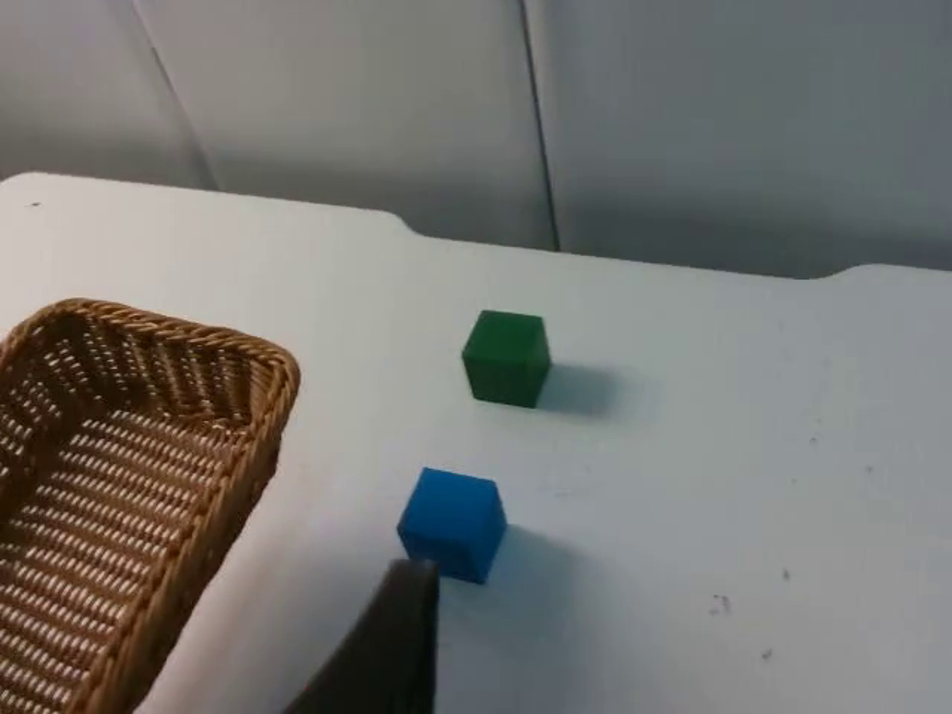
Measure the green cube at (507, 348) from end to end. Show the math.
Actual size ≈ 6.8 cm
Edges: (499, 402), (513, 312)
Apparent size = √((513 - 499)² + (402 - 312)²) = 91 px
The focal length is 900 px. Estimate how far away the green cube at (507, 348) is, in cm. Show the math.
Distance from the camera = focal length × actual size / apparent size = 900 × 6.8 / 91 = 67.3 cm
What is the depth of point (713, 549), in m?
0.569
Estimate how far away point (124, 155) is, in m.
1.045
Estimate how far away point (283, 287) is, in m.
0.828
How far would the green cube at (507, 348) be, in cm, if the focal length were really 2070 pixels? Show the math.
Distance from the camera = focal length × actual size / apparent size = 2070 × 6.8 / 91 = 154.7 cm
